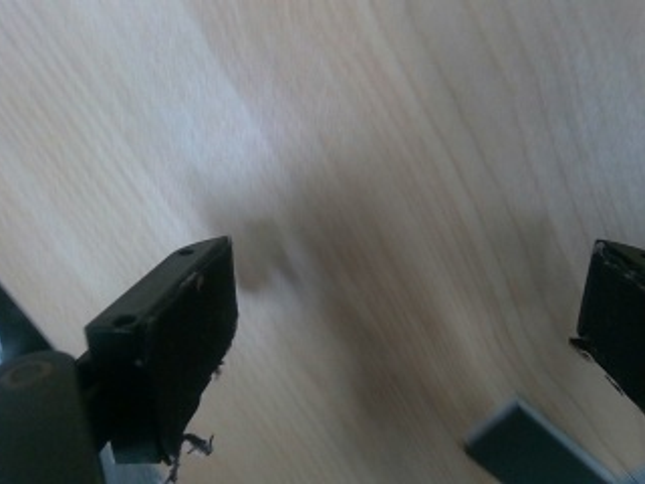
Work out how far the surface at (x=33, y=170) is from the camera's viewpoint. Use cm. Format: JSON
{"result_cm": 11.5}
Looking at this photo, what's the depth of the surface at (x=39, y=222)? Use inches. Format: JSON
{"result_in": 4.7}
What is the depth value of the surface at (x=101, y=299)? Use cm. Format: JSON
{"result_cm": 12.3}
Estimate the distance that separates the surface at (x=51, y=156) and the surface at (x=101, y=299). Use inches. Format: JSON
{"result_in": 1.5}
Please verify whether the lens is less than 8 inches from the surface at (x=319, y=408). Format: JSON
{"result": true}
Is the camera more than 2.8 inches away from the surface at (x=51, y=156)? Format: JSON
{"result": true}
